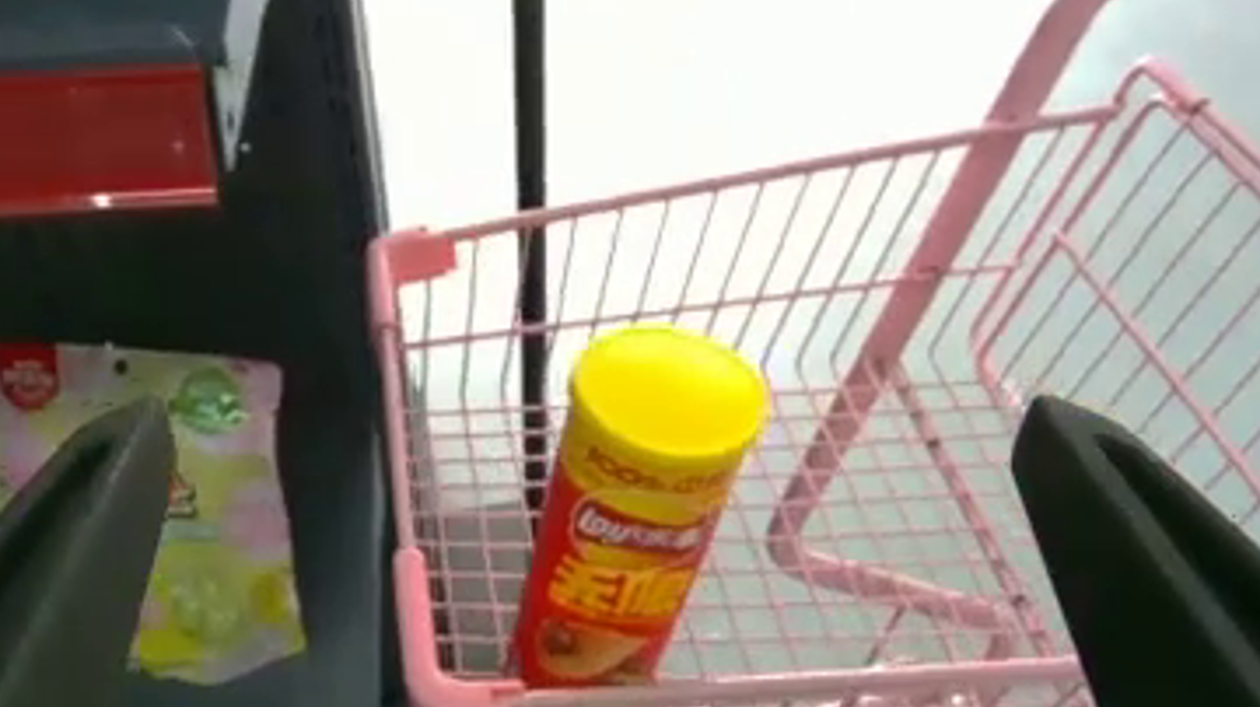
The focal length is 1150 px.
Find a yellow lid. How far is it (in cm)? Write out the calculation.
Location: (670, 397)
Edge pixels: (585, 354), (751, 437)
Size in the image = √((751 - 585)² + (437 - 354)²) = 186 px
True size ≈ 6.5 cm
Distance = focal length × true size / size in the image = 1150 × 6.5 / 186 = 40.2 cm
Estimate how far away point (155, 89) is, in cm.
33.9
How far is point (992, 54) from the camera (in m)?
2.32
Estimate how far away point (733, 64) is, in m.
2.31
